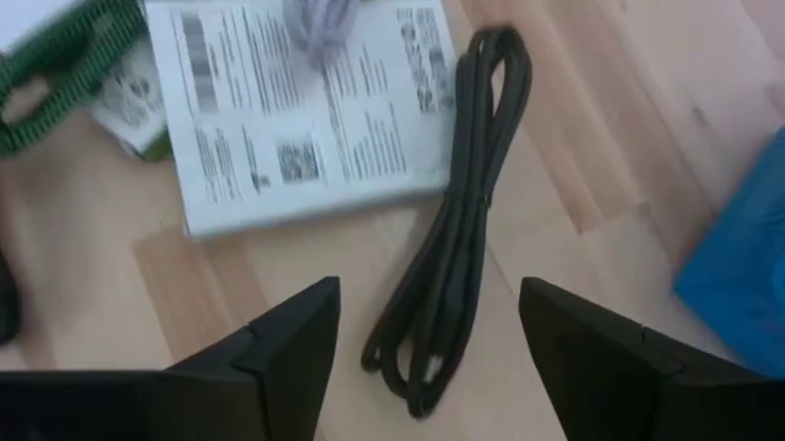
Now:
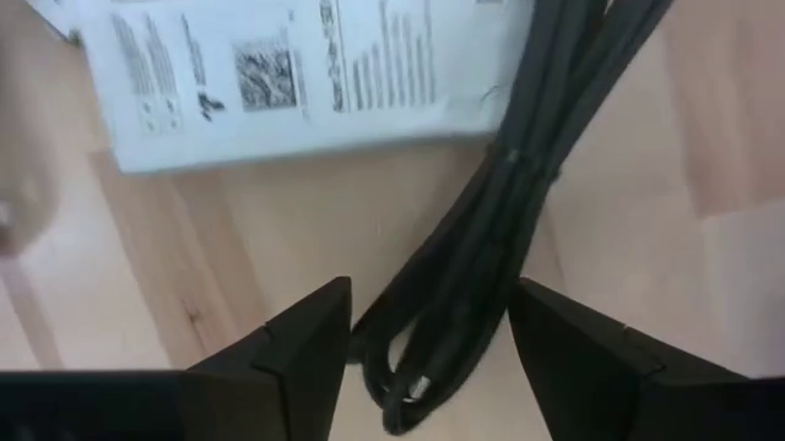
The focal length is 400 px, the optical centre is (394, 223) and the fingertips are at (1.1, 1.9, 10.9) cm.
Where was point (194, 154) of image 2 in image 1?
[246, 216]
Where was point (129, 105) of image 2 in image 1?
[200, 185]
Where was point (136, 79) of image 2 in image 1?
[206, 166]
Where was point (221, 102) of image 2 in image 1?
[267, 178]
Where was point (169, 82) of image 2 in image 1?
[229, 167]
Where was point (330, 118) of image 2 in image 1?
[341, 185]
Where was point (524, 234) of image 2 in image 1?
[480, 243]
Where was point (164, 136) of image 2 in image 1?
[225, 204]
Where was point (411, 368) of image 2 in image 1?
[422, 355]
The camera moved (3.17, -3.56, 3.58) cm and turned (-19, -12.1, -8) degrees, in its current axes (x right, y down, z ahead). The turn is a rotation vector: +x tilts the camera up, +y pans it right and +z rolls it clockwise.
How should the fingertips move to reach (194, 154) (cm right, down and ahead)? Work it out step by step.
In image 1: (246, 216)
Lens distortion: small
Corrected for the turn = (246, 216) rotated by (19, 12.1, 8) degrees = (342, 66)
Shift in x = 342 − 194 = 148 px
Pixels from centre = 342 − 394 = -52 px
Depth = (focal length × move right − pixels from centre × move ahead) ÷ shift = (400 × 3.17 − (-52) × 3.58) ÷ 148 = (1268 − (-186.16)) ÷ 148 = 1454.16 ÷ 148 = 9.8 cm
Right of the camera = (x − centre x) × depth ÷ focal length = (194 − 394) × 9.8 ÷ 400 = -4.9 cm
Down from the camera = (y − centre y) × depth ÷ focal length = (154 − 223) × 9.8 ÷ 400 = -1.7 cm
Offset = (right, down, depth) − fingertips = (-4.9, -1.7, 9.8) − (1.1, 1.9, 10.9) = (-6.0, -3.6, -1.1) cm
If I closed now, would that point be between the fingertips? no
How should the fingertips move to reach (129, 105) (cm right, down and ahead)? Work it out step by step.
In image 1: (200, 185)
Lens distortion: small
Corrected for the turn = (200, 185) rotated by (19, 12.1, 8) degrees = (299, 28)
Shift in x = 299 − 129 = 170 px
Pixels from centre = 299 − 394 = -95 px
Depth = (focal length × move right − pixels from centre × move ahead) ÷ shift = (400 × 3.17 − (-95) × 3.58) ÷ 170 = (1268 − (-340.1)) ÷ 170 = 1608.1 ÷ 170 = 9.5 cm
Right of the camera = (x − centre x) × depth ÷ focal length = (129 − 394) × 9.5 ÷ 400 = -6.3 cm
Down from the camera = (y − centre y) × depth ÷ focal length = (105 − 223) × 9.5 ÷ 400 = -2.8 cm
Offset = (right, down, depth) − fingertips = (-6.3, -2.8, 9.5) − (1.1, 1.9, 10.9) = (-7.4, -4.7, -1.4) cm
If I closed now, would that point be between the fingertips? no
